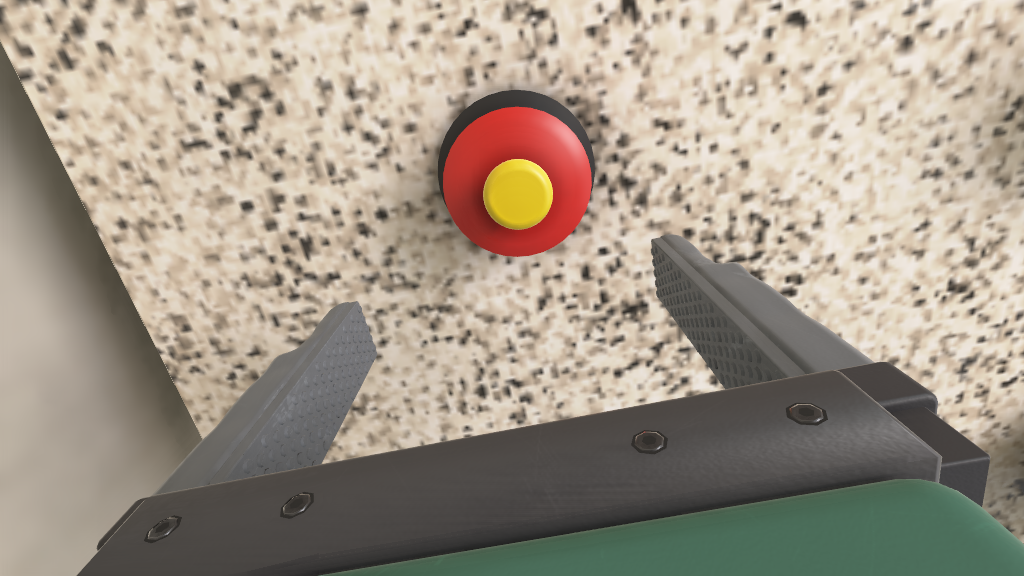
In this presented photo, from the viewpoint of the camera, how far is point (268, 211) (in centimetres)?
26.1

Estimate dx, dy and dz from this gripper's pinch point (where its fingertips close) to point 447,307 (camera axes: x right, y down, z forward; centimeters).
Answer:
(-3.6, 0.7, 9.7)

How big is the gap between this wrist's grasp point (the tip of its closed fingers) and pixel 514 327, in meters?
0.103

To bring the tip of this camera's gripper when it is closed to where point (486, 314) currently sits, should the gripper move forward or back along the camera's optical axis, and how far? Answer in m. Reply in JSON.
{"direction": "forward", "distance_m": 0.098}

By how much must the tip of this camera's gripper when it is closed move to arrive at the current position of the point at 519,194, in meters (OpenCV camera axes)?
(0.004, -0.041, 0.007)

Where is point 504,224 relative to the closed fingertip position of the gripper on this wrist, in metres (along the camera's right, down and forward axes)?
(-0.002, -0.030, 0.012)

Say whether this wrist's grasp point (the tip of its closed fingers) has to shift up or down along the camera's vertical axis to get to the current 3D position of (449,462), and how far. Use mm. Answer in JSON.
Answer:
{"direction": "down", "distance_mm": 21}

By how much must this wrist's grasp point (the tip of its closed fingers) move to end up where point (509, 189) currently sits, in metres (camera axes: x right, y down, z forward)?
(0.000, -0.043, 0.006)

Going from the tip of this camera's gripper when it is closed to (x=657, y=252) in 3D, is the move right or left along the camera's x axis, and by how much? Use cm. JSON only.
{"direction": "right", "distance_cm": 5.2}

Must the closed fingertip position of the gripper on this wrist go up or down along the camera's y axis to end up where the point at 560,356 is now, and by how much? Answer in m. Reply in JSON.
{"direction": "down", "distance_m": 0.037}

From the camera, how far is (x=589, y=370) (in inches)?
11.74

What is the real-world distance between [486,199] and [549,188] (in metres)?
0.025

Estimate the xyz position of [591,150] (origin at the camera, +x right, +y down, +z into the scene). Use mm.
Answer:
(40, -69, 244)

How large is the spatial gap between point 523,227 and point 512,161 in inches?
1.04

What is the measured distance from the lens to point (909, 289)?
0.280 meters

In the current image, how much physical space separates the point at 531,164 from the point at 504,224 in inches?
1.02

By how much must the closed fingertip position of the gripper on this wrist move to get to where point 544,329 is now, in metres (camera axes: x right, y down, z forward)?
(0.021, 0.020, 0.102)

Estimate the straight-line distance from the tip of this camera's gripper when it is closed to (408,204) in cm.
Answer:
10.4

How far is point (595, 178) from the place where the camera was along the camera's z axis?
0.839 feet

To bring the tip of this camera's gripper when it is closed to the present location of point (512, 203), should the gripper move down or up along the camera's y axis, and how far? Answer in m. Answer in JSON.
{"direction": "up", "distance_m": 0.038}
